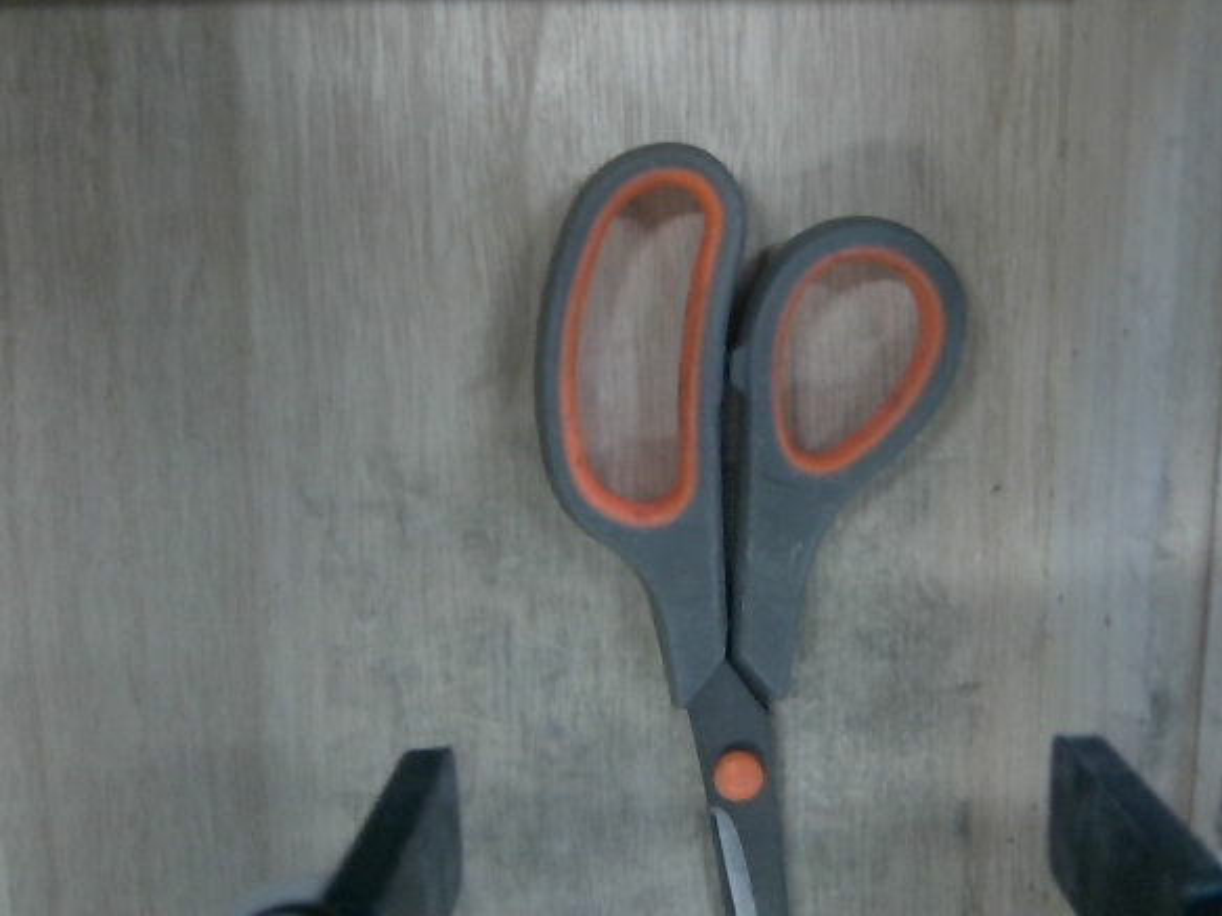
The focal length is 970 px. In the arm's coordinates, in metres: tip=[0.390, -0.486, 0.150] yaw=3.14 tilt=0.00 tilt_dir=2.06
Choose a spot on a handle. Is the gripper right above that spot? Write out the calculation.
Handle: pixel (667, 537)
Going straight down, the gripper lands at: (737, 700)
Error right in the image ≈ -0.012 m
Error up in the image ≈ 0.034 m
Image right, in the arm's axes = (cos(yaw), sin(yaw)) = (cos(3.14), sin(3.14)) = (-1.000, 0.002)
Image up, in the arm's axes = (-sin(yaw), cos(yaw)) = (-0.002, -1.000)
Move = error right × image right + error up × image up = -0.012 × (-1.000, 0.002) + 0.034 × (-0.002, -1.000) = (0.012, -0.034) m
New position = tip + move = (0.390, -0.486) + (0.012, -0.034) = (0.402, -0.520) m
Length of the move = √(0.012² + (-0.034)²) = 0.036 m
Lined up (within 0.02 m)? 0.036 ≥ 0.02, so no
